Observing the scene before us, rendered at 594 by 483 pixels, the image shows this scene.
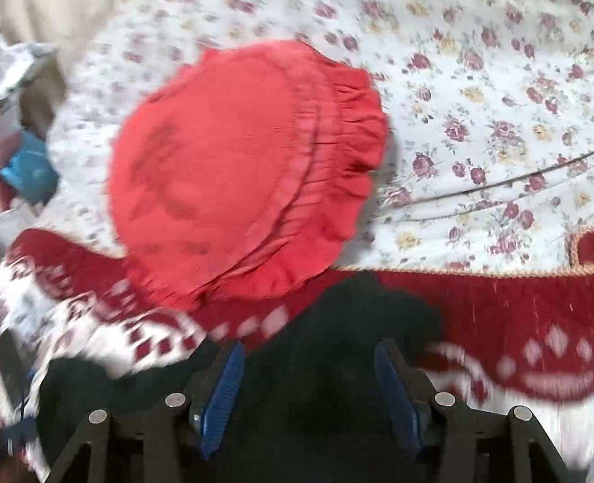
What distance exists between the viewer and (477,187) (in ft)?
0.908

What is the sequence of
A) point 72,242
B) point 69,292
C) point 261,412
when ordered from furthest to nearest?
point 72,242
point 69,292
point 261,412

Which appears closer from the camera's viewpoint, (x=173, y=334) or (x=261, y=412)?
(x=261, y=412)

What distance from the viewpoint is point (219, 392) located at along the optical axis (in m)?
0.081

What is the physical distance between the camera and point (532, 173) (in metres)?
0.241

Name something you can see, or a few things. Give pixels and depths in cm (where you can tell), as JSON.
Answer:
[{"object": "pants", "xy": [339, 315]}, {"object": "floral sheet", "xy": [506, 88], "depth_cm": 24.1}, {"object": "round red frilled cushion", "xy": [221, 170], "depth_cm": 27.5}]

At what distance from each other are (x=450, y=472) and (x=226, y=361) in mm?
85

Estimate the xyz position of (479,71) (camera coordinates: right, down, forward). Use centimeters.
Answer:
(23.0, -23.1, 25.4)

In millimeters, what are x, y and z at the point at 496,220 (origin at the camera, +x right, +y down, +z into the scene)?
(246, -33, 281)

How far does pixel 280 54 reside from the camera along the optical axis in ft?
0.835

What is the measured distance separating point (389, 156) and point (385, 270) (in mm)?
139

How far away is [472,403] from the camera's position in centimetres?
14.0

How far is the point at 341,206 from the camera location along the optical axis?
285 mm

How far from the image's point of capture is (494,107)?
0.818 ft

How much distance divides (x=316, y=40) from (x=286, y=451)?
1.423 ft

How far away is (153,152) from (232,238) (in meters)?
0.154

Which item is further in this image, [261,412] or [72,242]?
[72,242]

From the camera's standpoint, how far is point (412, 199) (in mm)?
313
